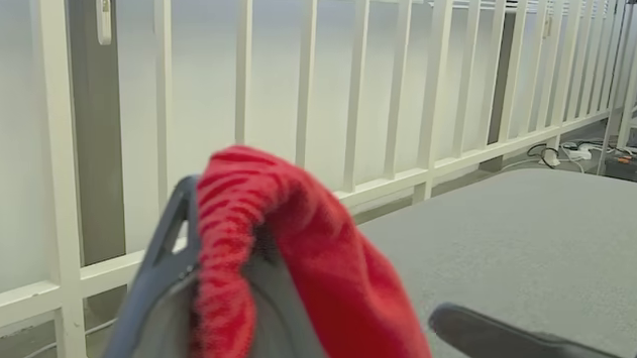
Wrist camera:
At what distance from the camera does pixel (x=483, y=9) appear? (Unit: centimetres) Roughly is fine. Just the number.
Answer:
188
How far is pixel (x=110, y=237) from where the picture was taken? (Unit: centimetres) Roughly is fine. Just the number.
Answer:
99
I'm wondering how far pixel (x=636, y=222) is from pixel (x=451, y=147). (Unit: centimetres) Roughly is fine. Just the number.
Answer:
99
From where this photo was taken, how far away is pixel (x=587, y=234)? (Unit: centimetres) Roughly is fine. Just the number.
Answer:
86
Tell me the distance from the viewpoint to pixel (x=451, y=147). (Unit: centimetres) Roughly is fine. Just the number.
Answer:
191
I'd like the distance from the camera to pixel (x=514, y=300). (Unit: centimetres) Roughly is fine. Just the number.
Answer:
64
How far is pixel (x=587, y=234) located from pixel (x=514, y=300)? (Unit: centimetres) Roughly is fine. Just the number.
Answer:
29
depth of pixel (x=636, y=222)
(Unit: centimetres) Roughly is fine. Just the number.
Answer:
93
